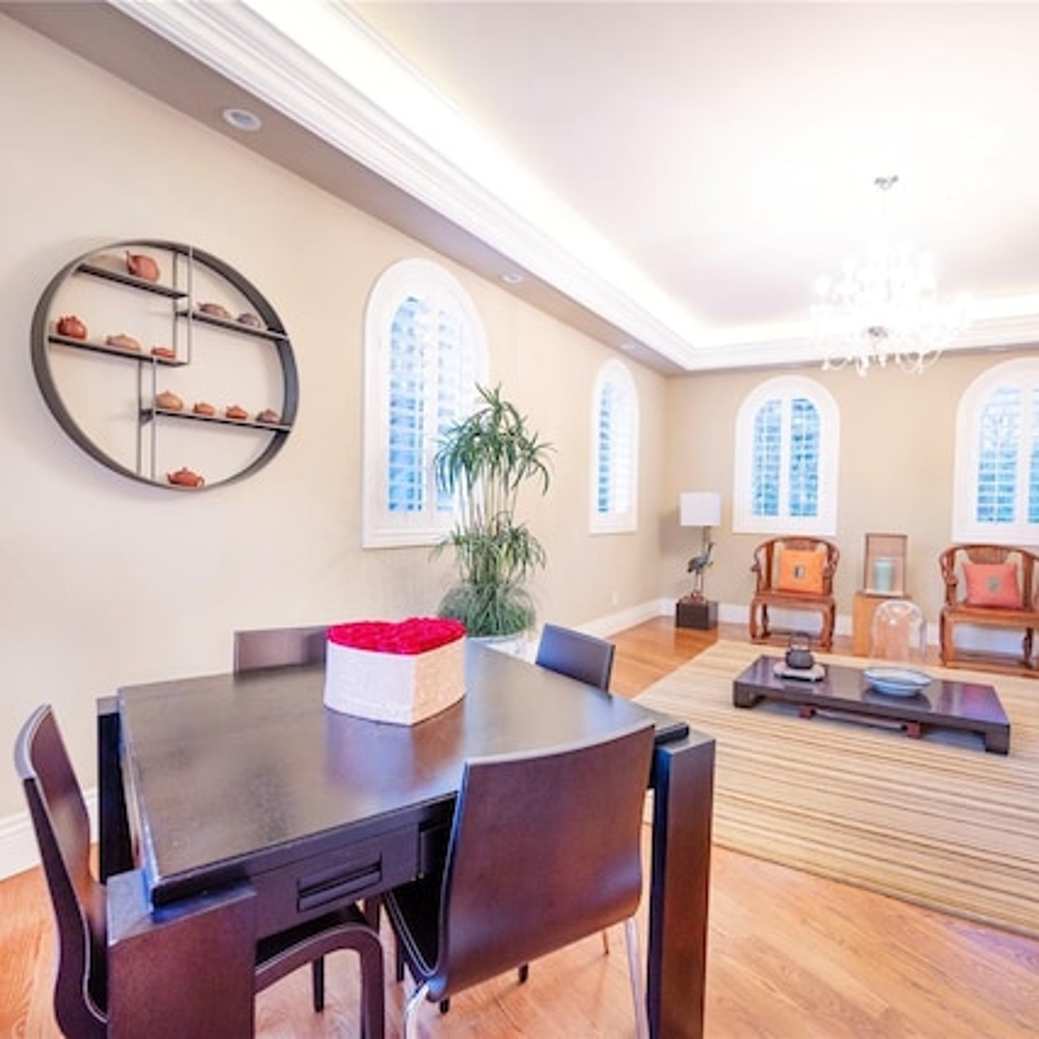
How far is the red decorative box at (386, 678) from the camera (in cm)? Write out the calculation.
Opposite edges: (324, 674), (465, 673)
Physical span ≈ 31.3 cm
Apparent span = √((465 - 324)² + (674 - 673)²) = 141 px
Focal length ≈ 620 px
Distance from the camera = focal length · physical span / apparent span = 620 · 31.3 / 141 = 137.6 cm
